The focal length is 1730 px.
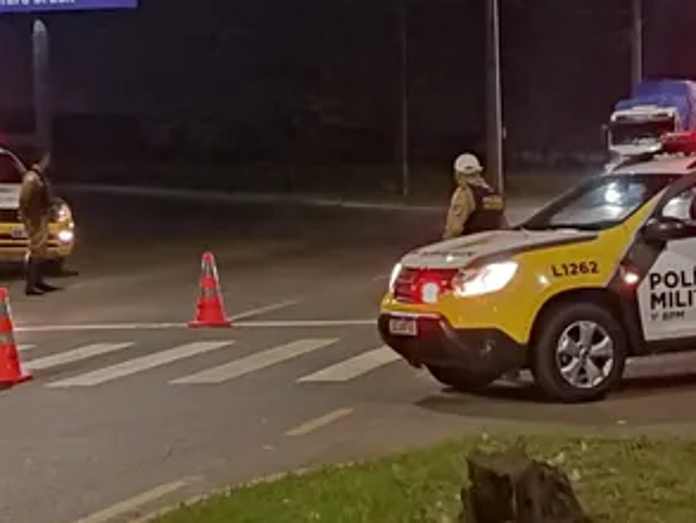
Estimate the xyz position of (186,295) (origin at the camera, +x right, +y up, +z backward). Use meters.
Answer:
(-2.06, -0.44, -22.15)

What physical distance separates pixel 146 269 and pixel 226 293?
192 inches

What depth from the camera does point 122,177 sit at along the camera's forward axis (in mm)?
60339

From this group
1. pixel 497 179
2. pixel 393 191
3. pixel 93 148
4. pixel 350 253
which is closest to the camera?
pixel 350 253

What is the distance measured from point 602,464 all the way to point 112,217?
3292cm

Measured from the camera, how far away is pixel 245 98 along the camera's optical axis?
6631cm

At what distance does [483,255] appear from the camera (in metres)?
11.9

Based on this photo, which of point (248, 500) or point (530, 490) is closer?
point (530, 490)

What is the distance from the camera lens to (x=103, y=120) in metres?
66.7

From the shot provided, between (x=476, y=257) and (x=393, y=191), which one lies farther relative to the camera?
(x=393, y=191)

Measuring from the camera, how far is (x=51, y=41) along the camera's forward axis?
6506 centimetres

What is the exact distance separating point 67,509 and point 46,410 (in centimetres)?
365

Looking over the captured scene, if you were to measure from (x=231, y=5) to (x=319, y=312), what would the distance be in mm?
44504

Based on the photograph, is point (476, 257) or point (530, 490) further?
point (476, 257)

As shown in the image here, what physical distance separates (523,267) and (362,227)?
25.8 m

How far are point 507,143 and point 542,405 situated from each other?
5844 centimetres

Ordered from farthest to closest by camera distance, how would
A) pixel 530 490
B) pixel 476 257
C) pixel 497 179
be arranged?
pixel 497 179 → pixel 476 257 → pixel 530 490

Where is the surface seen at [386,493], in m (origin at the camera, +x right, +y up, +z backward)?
(0.18, -1.07, -8.01)

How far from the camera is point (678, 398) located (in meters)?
12.2

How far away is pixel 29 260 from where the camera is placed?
23.0 m

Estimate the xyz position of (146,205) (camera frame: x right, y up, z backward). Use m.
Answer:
(-5.37, 1.49, -46.15)

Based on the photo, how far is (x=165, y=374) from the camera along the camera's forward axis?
14445 millimetres

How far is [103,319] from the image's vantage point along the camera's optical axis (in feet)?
63.5
